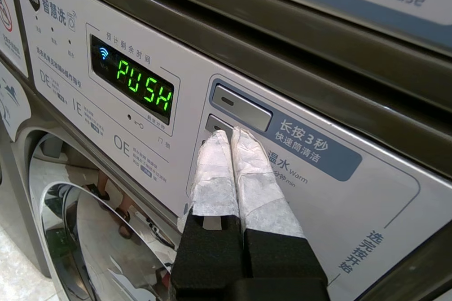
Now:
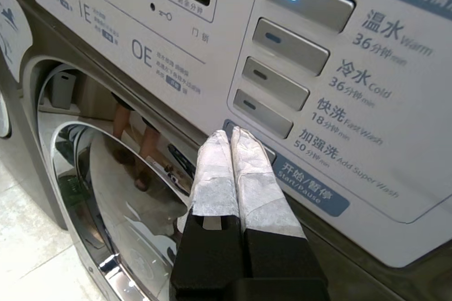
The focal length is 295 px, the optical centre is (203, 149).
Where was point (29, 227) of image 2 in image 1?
[11, 276]
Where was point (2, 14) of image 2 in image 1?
[5, 88]
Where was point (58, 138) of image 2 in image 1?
[48, 195]
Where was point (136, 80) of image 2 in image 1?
[116, 166]
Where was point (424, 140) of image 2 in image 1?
[315, 235]
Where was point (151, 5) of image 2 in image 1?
[128, 115]
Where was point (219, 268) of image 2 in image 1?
on the gripper
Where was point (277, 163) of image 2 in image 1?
hidden
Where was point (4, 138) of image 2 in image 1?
out of view
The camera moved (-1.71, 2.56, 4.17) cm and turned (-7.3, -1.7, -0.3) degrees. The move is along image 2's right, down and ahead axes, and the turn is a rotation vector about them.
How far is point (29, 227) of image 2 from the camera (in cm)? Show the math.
In image 1: (11, 276)
Lens distortion: small
Corrected for the turn = (11, 276) rotated by (7.3, 1.7, 0.3) degrees = (31, 231)
Shift in y = 231 - 227 = 4 px, too small to triangulate
Depth by eye ≈ 111.4 cm
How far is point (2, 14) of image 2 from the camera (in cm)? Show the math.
In image 1: (5, 88)
Lens distortion: small
Corrected for the turn = (5, 88) rotated by (7.3, 1.7, 0.3) degrees = (11, 48)
Shift in y = 48 - 14 = 34 px
Pixels from centre = 48 - 149 = -101 px
Depth = (focal length · move down - pixels from centre · move ahead) / shift = (295 · 2.56 - (-101) · 4.17) / 34 = (755.2 - (-421.17)) / 34 = 1176.37 / 34 = 34.6 cm
